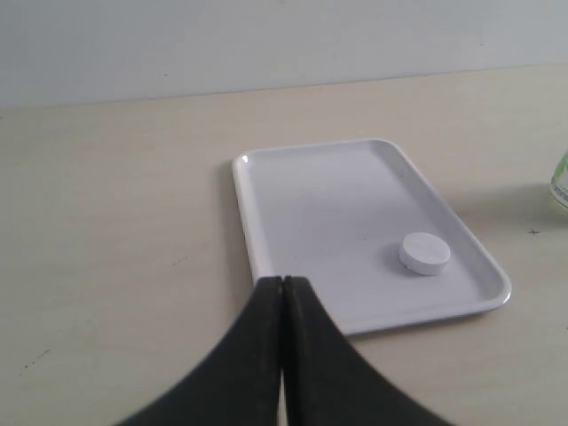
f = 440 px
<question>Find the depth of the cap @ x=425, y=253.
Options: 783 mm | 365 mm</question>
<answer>365 mm</answer>
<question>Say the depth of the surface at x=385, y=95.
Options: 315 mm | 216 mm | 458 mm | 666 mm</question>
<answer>666 mm</answer>
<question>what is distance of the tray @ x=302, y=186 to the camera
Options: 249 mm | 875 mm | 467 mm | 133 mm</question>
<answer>467 mm</answer>
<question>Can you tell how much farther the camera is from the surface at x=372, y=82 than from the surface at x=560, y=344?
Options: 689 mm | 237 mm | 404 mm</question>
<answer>404 mm</answer>
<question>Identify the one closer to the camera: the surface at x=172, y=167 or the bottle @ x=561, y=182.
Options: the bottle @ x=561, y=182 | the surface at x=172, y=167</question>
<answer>the bottle @ x=561, y=182</answer>
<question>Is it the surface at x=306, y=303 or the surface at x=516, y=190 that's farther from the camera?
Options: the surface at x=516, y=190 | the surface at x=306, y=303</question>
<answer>the surface at x=516, y=190</answer>
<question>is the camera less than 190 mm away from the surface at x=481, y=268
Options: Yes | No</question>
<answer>No</answer>
